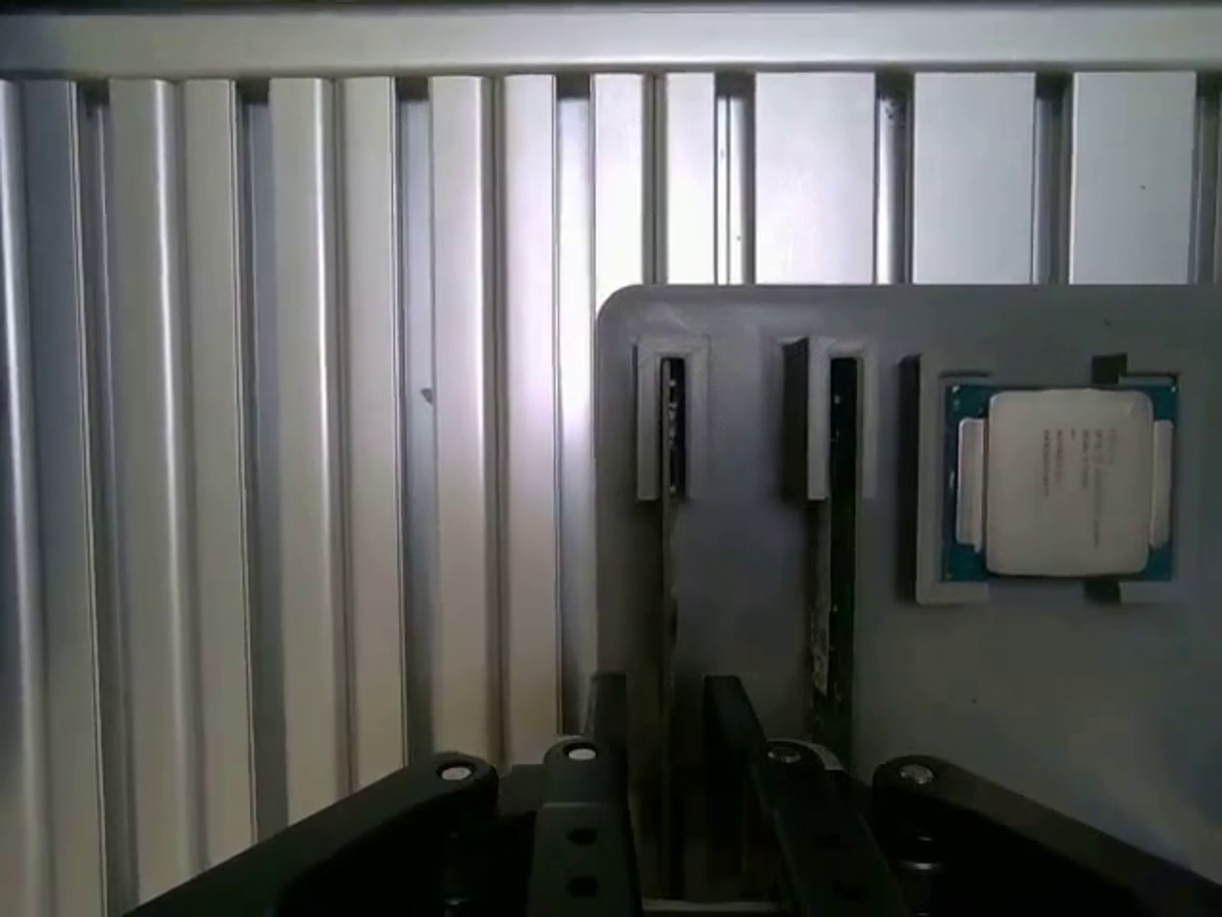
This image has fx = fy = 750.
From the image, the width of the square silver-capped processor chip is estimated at 3.8 cm.
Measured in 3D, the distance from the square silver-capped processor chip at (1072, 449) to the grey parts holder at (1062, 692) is 6.2 cm.
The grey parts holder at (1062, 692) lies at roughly 18.4 cm from the camera.
